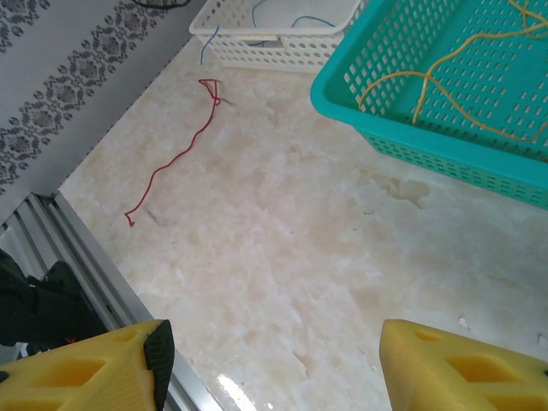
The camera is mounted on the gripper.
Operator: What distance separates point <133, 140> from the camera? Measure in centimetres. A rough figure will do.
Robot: 57 cm.
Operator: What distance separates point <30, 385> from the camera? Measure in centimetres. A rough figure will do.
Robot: 6 cm.
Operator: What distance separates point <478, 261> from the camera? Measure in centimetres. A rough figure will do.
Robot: 28 cm.
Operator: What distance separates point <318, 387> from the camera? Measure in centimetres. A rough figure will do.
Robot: 29 cm.
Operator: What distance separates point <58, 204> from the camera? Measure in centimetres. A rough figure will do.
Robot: 61 cm.
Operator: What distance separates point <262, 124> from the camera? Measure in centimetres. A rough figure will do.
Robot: 46 cm.
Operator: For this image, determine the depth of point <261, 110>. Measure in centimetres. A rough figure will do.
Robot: 47 cm.
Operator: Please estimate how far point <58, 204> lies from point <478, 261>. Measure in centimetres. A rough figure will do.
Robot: 65 cm.
